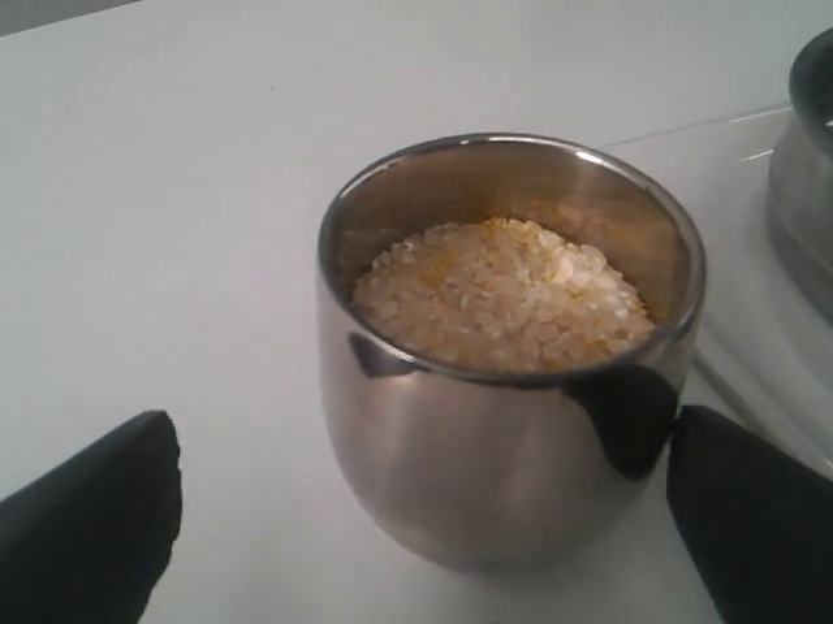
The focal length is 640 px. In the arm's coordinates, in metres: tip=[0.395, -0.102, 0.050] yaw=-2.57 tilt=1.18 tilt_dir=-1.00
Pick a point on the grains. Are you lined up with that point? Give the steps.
Grains: pixel (501, 293)
Spot straight below the gripper: (423, 453)
Offset right in the image ≈ 0.016 m
Offset up in the image ≈ 0.030 m
Image right, in the arm's axes = (cos(yaw), sin(yaw)) = (cos(-2.57), sin(-2.57)) = (-0.841, -0.541)
Image up, in the arm's axes = (-sin(yaw), cos(yaw)) = (0.541, -0.841)
Move = offset right × image right + offset up × image up = 0.016 × (-0.841, -0.541) + 0.030 × (0.541, -0.841) = (0.003, -0.034) m
New position = tip + move = (0.395, -0.102) + (0.003, -0.034) = (0.398, -0.136) m
Length of the move = √(0.003² + (-0.034)²) = 0.034 m
Lined up (within 0.02 m)? 0.034 ≥ 0.02, so no
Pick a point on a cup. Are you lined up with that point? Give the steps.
Cup: pixel (430, 430)
Spot straight below the gripper: (423, 453)
Offset right in the image ≈ 0.000 m
Offset up in the image ≈ -0.005 m, ignoring height (the point only appears above the landing spot because of the viewpoint)
Image right, in the arm's axes = (cos(yaw), sin(yaw)) = (cos(-2.57), sin(-2.57)) = (-0.841, -0.541)
Image up, in the arm's axes = (-sin(yaw), cos(yaw)) = (0.541, -0.841)
Move = offset right × image right + offset up × image up = 0.000 × (-0.841, -0.541) + (-0.005) × (0.541, -0.841) = (-0.003, 0.004) m
New position = tip + move = (0.395, -0.102) + (-0.003, 0.004) = (0.392, -0.098) m
Length of the move = √((-0.003)² + 0.004²) = 0.005 m
Lined up (within 0.02 m)? 0.005 < 0.02, so yes
